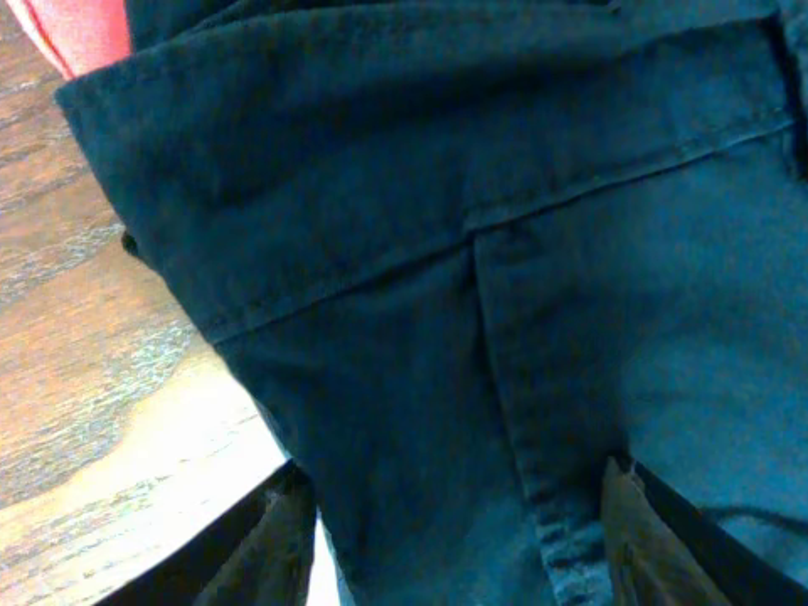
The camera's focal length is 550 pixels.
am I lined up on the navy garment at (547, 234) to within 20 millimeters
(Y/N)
N.
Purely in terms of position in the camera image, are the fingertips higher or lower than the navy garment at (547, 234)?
The fingertips are lower in the camera image.
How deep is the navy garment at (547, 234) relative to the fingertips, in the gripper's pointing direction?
The navy garment at (547, 234): 0.9 centimeters.
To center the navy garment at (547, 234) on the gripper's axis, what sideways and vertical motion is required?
Move the gripper 1.4 centimeters to the right and 4.5 centimeters up.
